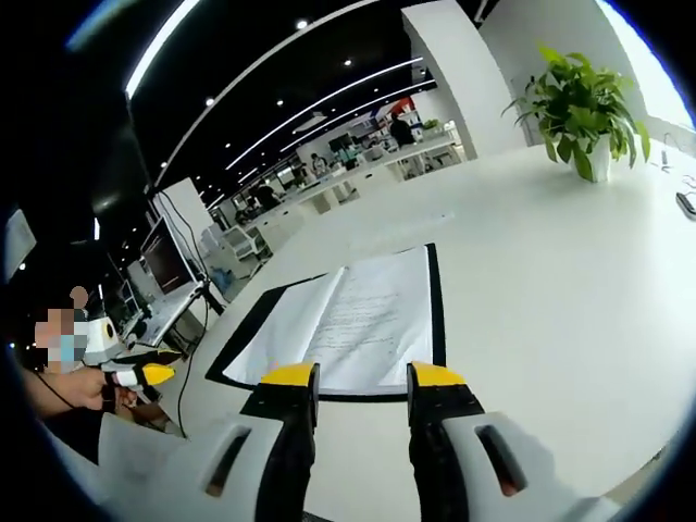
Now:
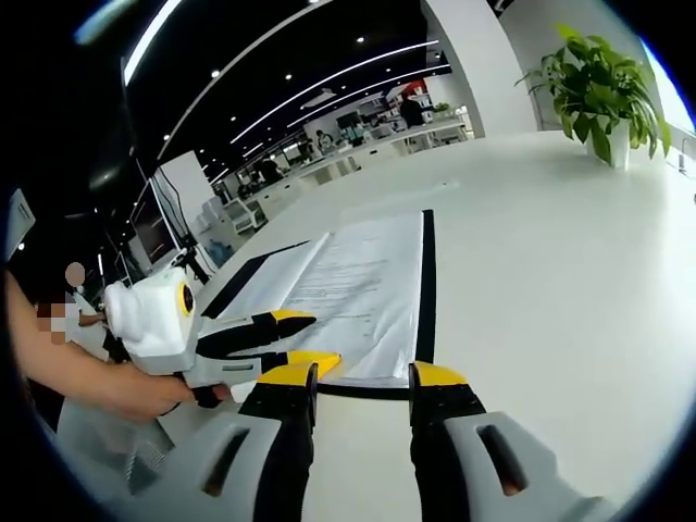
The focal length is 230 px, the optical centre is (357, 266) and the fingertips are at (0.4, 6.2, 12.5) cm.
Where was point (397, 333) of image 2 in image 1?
[416, 350]
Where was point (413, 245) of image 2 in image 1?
[421, 277]
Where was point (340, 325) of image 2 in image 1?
[369, 348]
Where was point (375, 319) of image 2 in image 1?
[396, 341]
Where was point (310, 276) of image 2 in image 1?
[334, 308]
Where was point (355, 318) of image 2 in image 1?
[380, 341]
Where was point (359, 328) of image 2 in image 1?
[384, 349]
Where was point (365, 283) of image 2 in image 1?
[386, 313]
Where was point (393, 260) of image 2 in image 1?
[406, 292]
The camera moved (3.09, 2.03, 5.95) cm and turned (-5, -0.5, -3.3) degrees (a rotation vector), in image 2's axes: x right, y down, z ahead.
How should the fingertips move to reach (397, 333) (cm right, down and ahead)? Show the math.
In image 1: (416, 350)
Lens distortion: too large to triangulate
Depth ≈ 18.7 cm
Right of the camera ≈ 3.4 cm
Down from the camera ≈ 5.7 cm
Offset = (right, down, depth) - fingertips = (3.4, 5.7, 18.7) - (0.4, 6.2, 12.5) = (3.0, -0.5, 6.2) cm
Between the fingers? no
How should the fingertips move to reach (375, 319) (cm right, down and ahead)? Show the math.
In image 1: (396, 341)
Lens distortion: too large to triangulate
Depth ≈ 21.0 cm
Right of the camera ≈ 1.6 cm
Down from the camera ≈ 5.0 cm
Offset = (right, down, depth) - fingertips = (1.6, 5.0, 21.0) - (0.4, 6.2, 12.5) = (1.2, -1.2, 8.5) cm
Between the fingers? no
